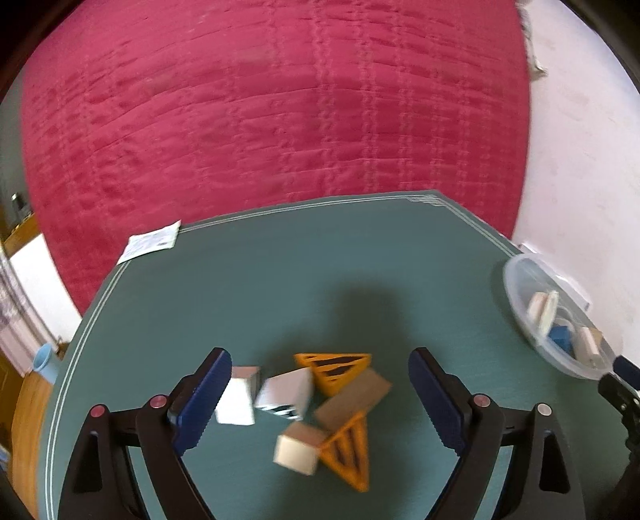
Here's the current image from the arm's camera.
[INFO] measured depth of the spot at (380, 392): 17.4 centimeters
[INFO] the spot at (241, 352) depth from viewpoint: 22.9 centimeters
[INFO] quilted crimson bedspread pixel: (260, 112)
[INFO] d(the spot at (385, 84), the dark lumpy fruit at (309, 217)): not visible
